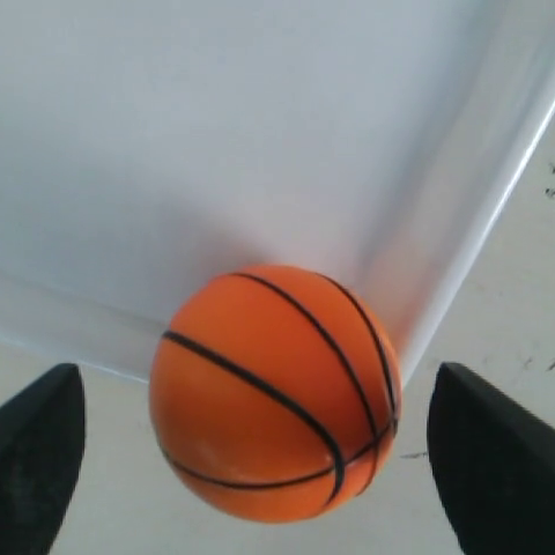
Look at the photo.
Q: Where does the orange ball at column 275, row 390 lie vertically with respect to the gripper's line of approach, according to the wrist camera?
A: up: 0.7 cm
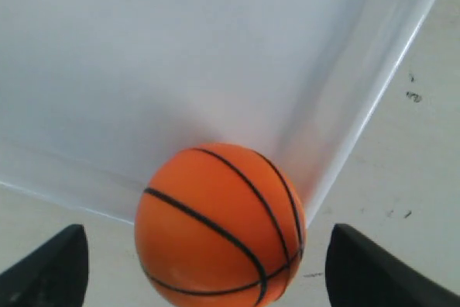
Q: Where does the orange ball at column 219, row 229 lie vertically with respect to the gripper's line of approach, according to the wrist camera?
A: up: 1.2 cm
